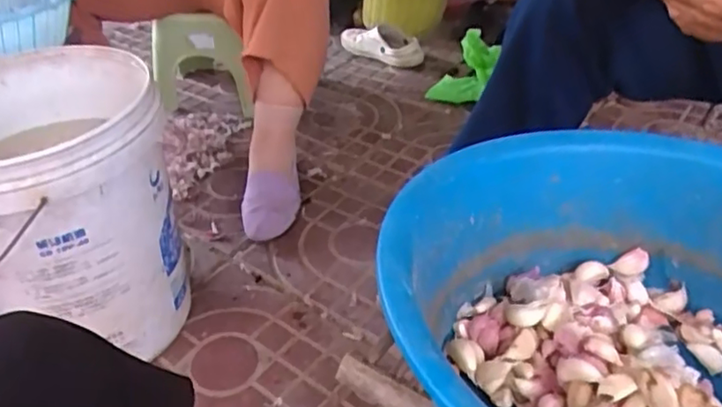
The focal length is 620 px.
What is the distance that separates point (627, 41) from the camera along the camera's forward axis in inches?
27.51

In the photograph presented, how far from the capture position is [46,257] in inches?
26.28

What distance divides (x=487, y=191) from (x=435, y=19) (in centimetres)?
126.5

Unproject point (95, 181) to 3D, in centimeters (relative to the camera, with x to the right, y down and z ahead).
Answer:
(-28.0, -2.3, 63.4)

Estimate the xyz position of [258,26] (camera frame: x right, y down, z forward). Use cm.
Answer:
(-15.7, -27.2, 93.2)

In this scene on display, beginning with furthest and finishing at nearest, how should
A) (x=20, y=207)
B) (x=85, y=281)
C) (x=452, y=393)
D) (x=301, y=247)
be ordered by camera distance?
(x=301, y=247) > (x=85, y=281) > (x=20, y=207) > (x=452, y=393)

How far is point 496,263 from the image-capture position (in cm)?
52.3

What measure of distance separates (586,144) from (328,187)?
0.675 m

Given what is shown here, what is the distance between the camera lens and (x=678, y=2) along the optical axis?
1.672 ft

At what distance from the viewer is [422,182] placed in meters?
0.437

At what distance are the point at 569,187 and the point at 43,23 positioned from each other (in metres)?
0.725

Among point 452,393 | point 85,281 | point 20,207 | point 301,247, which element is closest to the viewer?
point 452,393

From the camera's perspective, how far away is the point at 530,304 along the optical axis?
0.477m

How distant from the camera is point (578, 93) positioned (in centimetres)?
77.3

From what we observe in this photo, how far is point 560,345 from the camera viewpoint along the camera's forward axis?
1.498 ft

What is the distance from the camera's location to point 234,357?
85.1 cm

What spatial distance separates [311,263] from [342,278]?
0.202 ft

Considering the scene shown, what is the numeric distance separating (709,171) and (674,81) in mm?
332

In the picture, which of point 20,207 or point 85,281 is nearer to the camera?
point 20,207

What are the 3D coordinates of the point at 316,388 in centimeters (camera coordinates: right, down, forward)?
(-6.0, 23.9, 82.0)

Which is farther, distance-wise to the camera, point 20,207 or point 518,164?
point 20,207

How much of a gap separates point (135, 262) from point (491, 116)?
48.1 centimetres

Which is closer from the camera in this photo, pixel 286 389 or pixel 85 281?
pixel 85 281
